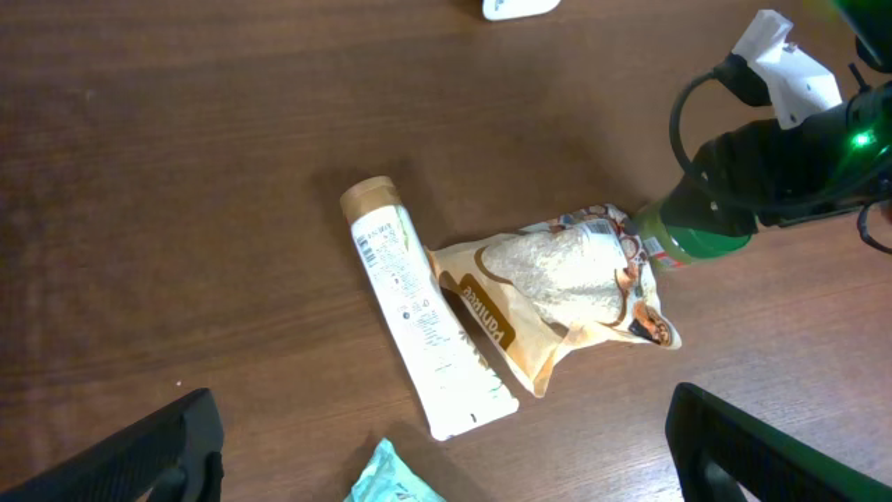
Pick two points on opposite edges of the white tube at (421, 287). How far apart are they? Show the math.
True span ≈ 20.7 cm
Edge pixels: (377, 177), (477, 425)
Span in pixels = √((477 - 377)² + (425 - 177)²) = 267 px
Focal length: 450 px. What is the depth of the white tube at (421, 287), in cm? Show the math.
Distance = focal length · true span / span in pixels = 450 · 20.7 / 267 = 34.9 cm
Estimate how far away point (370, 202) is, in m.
0.358
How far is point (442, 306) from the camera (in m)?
0.347
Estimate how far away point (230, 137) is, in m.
0.404
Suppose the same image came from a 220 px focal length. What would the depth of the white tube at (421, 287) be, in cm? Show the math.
Distance = focal length · true span / span in pixels = 220 · 20.7 / 267 = 17.1 cm
